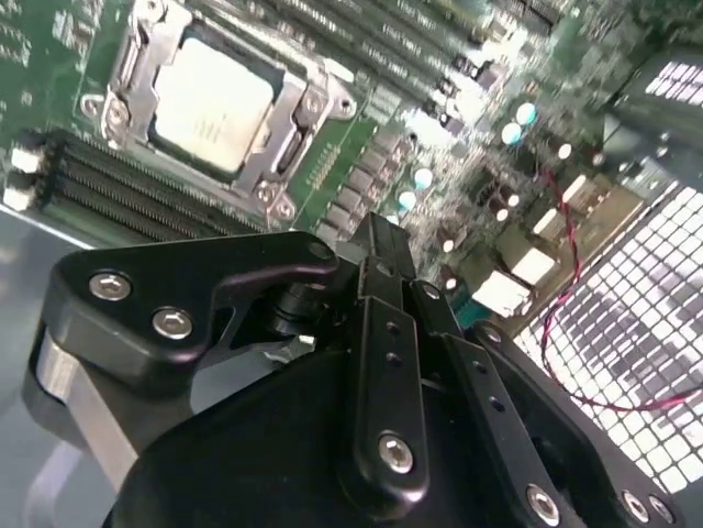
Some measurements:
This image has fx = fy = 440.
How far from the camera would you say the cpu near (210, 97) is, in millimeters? 179
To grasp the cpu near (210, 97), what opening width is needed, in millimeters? 45
